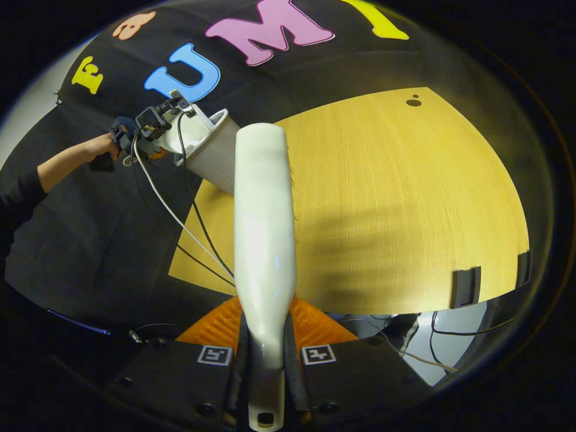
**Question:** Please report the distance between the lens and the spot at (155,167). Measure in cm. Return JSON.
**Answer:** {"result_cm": 70.1}

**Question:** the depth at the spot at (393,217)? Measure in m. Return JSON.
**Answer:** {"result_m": 0.317}

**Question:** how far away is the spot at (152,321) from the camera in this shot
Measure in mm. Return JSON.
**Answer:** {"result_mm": 704}

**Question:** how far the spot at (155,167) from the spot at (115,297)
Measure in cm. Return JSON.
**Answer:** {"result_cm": 77.1}

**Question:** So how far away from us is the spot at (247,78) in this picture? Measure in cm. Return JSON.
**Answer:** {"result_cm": 42.0}

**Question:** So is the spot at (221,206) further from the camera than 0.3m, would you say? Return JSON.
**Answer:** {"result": true}

